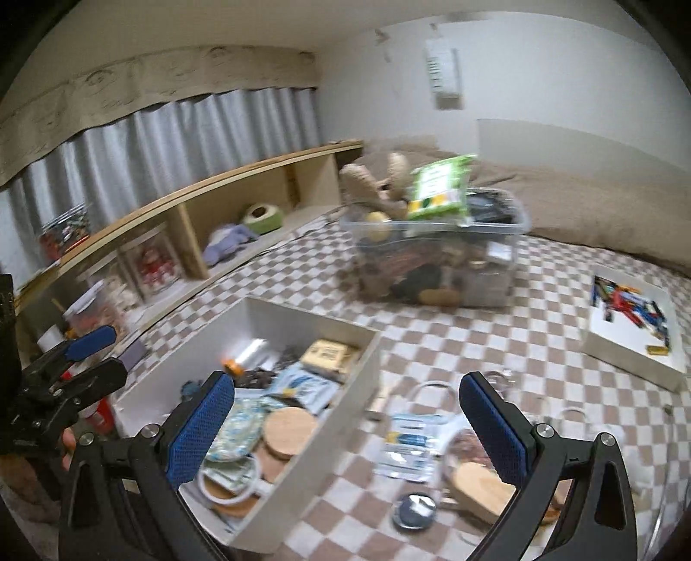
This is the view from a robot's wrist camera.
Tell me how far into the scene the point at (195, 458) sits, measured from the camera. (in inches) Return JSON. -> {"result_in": 2.6}
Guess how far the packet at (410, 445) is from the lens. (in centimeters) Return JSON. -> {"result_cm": 29.2}
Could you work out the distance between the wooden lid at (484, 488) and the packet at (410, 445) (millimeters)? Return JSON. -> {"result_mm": 115}
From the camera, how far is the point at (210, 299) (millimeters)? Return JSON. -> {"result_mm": 669}
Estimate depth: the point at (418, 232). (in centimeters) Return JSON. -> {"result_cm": 47.4}
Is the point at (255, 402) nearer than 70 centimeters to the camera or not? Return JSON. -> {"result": true}
